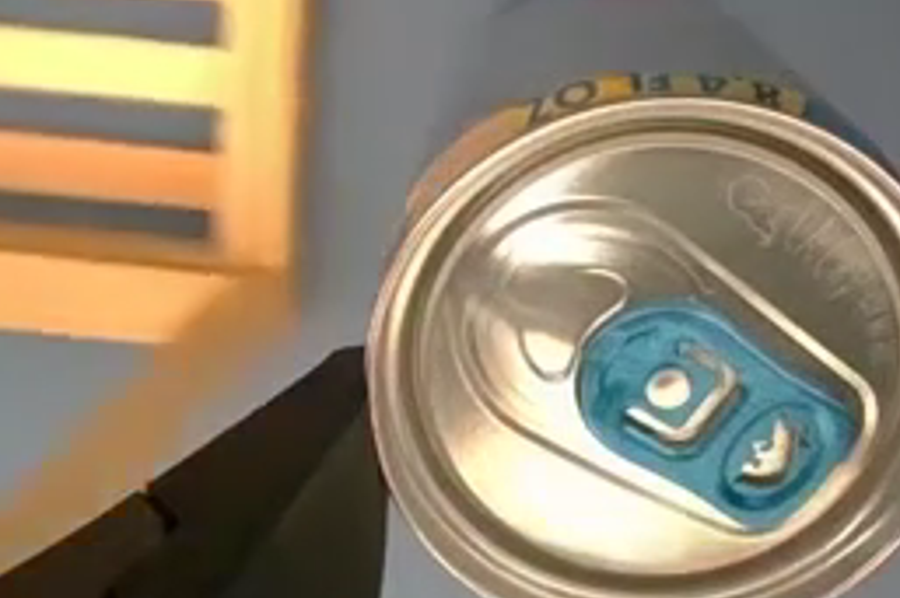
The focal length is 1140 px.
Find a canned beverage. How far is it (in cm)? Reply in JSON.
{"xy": [674, 351], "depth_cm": 9.9}
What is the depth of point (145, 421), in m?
0.22
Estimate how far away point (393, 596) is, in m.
0.32
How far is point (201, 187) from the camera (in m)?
0.29
